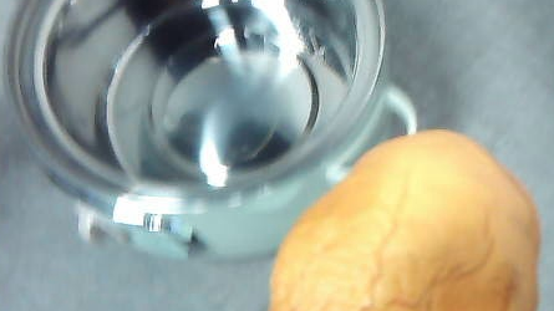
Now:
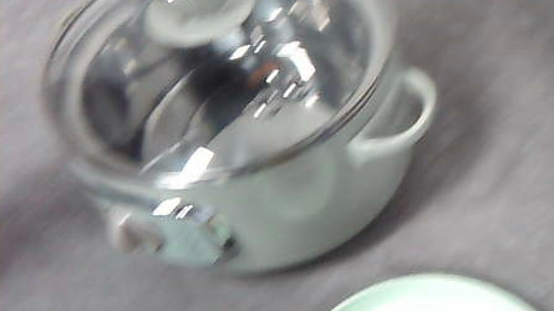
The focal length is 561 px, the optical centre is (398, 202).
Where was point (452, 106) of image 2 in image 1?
[431, 86]
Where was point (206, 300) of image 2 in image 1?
[171, 272]
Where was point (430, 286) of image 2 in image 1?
hidden
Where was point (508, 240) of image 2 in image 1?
hidden
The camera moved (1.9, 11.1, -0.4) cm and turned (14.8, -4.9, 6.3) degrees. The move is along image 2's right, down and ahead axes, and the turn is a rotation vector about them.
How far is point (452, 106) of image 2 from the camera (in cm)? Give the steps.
Same point in image 1: (431, 86)
Lens distortion: small
Without the rotation = (431, 86) rotated by (-14.8, 4.9, -6.3) degrees = (474, 227)
Disparity in y = 227 − 106 = 121 px
Pixels from centre = 227 − 202 = 25 px
Depth = (focal length × move down − pixels from centre × move ahead) ÷ disparity = (561 × 11.1 − 25 × (-0.4)) ÷ 121 = (6227.1 − (-10)) ÷ 121 = 6237.1 ÷ 121 = 51.5 cm
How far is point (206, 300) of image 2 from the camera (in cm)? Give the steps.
Same point in image 1: (171, 272)
Lens distortion: small
Without the rotation = (171, 272) rotated by (-14.8, 4.9, -6.3) degrees = (228, 447)
Disparity in y = 447 − 300 = 147 px
Pixels from centre = 447 − 202 = 245 px
Depth = (focal length × move down − pixels from centre × move ahead) ÷ disparity = (561 × 11.1 − 245 × (-0.4)) ÷ 147 = (6227.1 − (-98)) ÷ 147 = 6325.1 ÷ 147 = 43.0 cm
